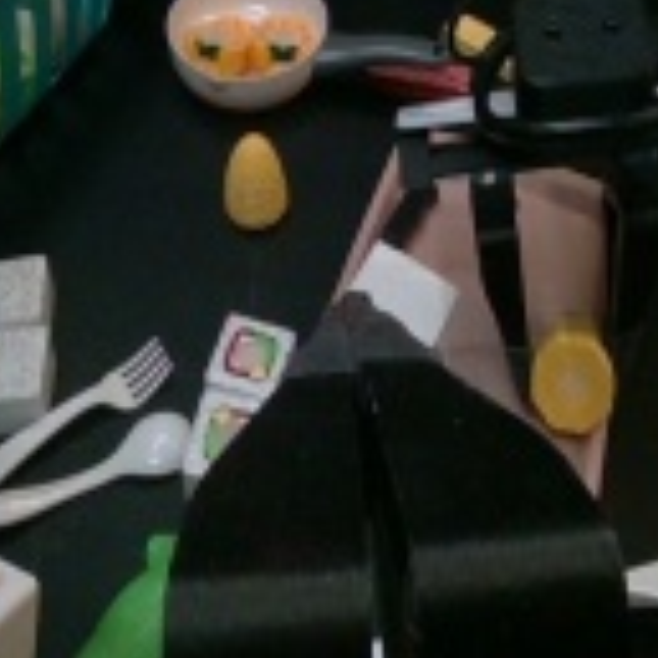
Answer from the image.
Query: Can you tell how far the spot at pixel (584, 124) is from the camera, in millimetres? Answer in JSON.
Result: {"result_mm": 283}
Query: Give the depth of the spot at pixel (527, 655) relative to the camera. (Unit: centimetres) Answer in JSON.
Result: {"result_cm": 7}
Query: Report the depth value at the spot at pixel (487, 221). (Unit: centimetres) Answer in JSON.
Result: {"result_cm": 32}
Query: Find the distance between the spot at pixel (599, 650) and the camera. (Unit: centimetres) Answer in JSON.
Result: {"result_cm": 7}
